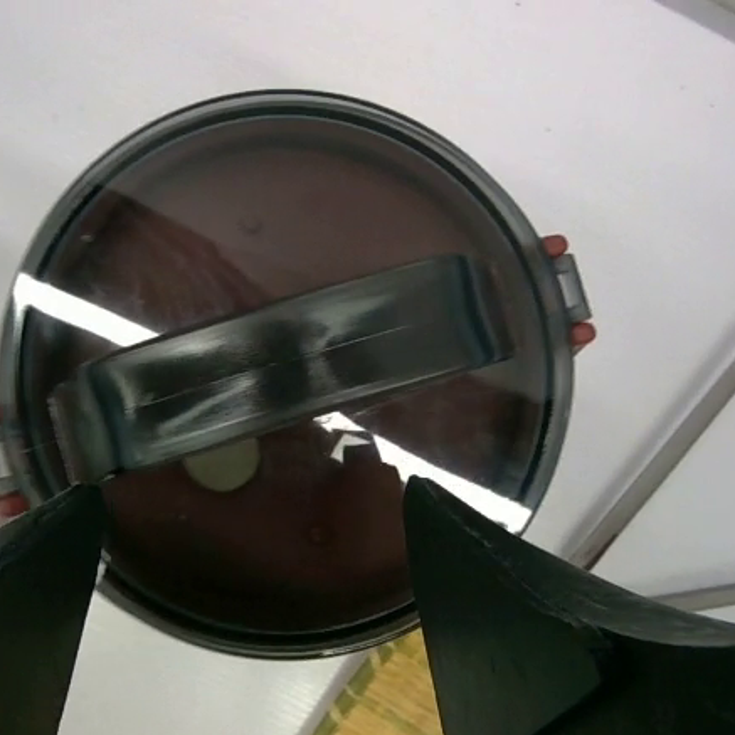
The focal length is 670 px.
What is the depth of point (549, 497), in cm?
34.1
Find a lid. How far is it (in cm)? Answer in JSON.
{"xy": [348, 301], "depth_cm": 12.7}
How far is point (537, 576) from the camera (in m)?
0.090
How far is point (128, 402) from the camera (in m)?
0.127
